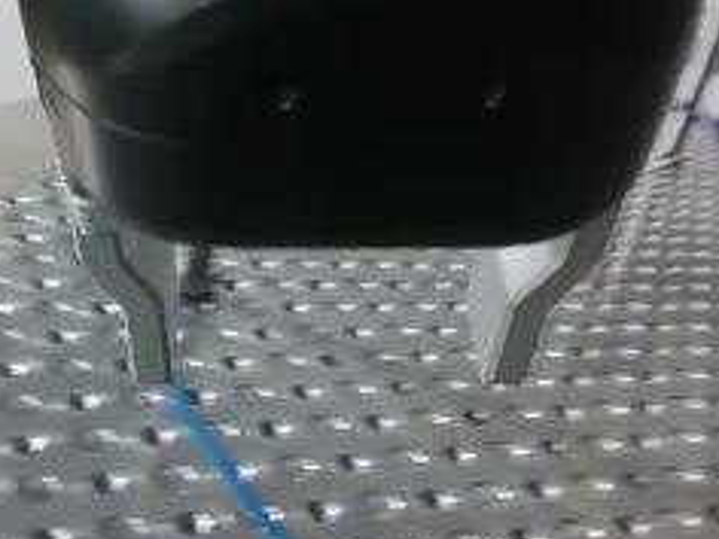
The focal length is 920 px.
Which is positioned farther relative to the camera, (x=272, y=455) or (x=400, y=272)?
(x=400, y=272)

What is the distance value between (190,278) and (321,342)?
0.042m

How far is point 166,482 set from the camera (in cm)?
18.7

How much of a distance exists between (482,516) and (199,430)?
2.58 inches

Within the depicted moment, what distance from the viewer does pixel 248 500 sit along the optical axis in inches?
7.43

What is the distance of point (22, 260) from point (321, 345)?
9.0cm

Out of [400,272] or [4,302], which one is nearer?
[4,302]

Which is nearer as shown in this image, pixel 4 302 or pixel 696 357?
pixel 4 302

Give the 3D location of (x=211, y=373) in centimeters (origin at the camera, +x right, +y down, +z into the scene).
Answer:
(-3.7, 2.6, 22.9)

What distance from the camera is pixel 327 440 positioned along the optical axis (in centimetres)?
21.5

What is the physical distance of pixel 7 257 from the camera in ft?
0.844

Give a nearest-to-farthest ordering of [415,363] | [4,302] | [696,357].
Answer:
[4,302] → [415,363] → [696,357]

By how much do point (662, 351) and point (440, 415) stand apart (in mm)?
101

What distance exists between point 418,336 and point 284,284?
0.146 ft

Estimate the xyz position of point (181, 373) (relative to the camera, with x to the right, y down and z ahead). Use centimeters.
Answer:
(-4.4, 2.6, 22.6)

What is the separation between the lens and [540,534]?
0.204 metres

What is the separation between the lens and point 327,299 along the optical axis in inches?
11.07

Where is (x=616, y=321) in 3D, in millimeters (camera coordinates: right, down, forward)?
(85, 17, 318)

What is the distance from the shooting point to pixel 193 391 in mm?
221

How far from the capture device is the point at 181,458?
0.196 metres

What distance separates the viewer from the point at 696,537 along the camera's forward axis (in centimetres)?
21.7

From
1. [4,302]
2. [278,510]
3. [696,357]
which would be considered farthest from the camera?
[696,357]
